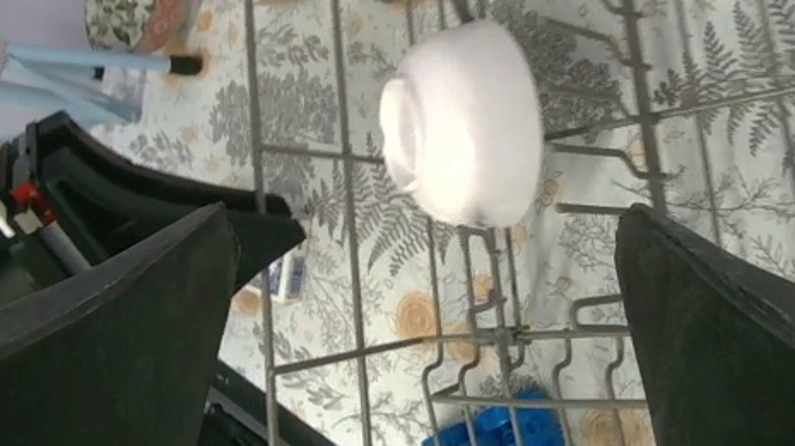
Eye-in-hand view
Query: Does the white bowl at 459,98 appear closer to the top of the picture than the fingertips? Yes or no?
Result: yes
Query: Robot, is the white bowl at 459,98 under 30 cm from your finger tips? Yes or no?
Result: yes
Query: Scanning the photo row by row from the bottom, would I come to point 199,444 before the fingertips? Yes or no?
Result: yes
